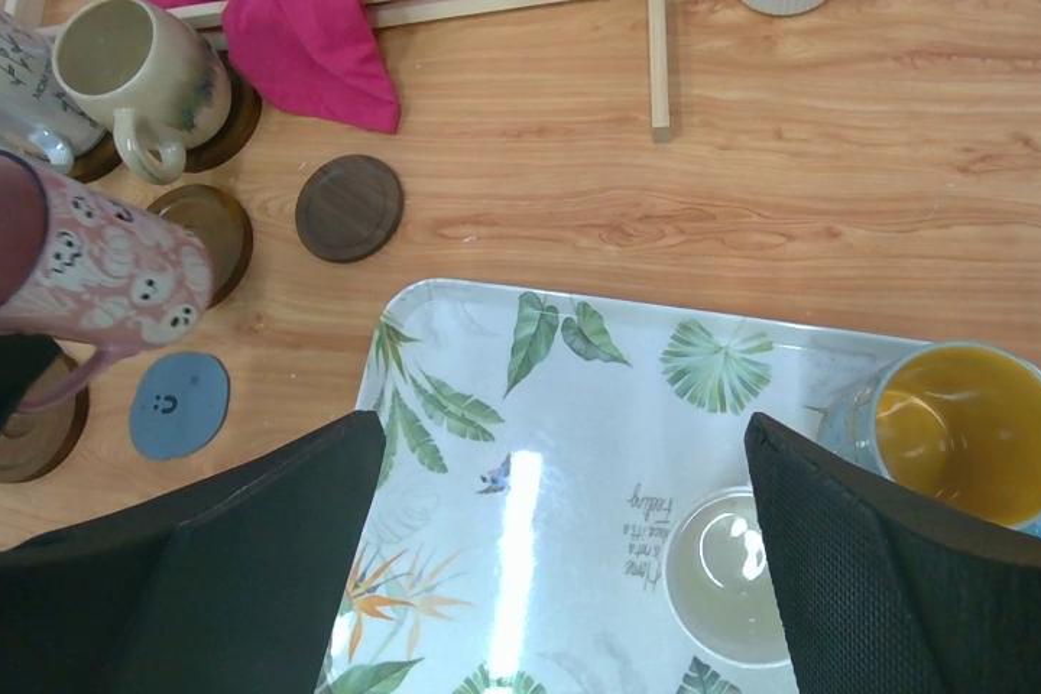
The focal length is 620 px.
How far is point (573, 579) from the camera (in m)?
0.396
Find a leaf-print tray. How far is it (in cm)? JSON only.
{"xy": [563, 404], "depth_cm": 42.2}
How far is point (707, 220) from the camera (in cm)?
44.0
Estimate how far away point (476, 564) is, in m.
0.410
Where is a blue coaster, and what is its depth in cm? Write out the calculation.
Pixel: (180, 405)
Edges: (173, 457), (186, 353)
Size in the image = sqrt((186 - 173)**2 + (457 - 353)**2) = 105 px
True size ~ 8.1 cm
Depth = focal length * true size / size in the image = 620 * 8.1 / 105 = 47.8 cm
